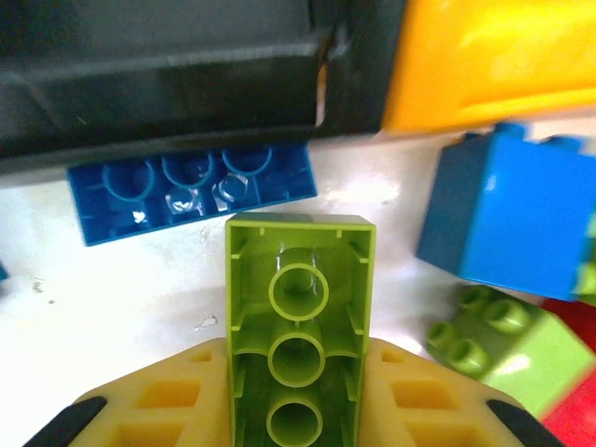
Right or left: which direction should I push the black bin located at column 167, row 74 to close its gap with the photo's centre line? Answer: right
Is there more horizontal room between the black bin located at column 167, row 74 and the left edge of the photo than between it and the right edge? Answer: no
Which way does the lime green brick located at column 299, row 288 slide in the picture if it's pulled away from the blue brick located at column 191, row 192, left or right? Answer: right
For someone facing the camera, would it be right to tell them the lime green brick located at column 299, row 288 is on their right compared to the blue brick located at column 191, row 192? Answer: no
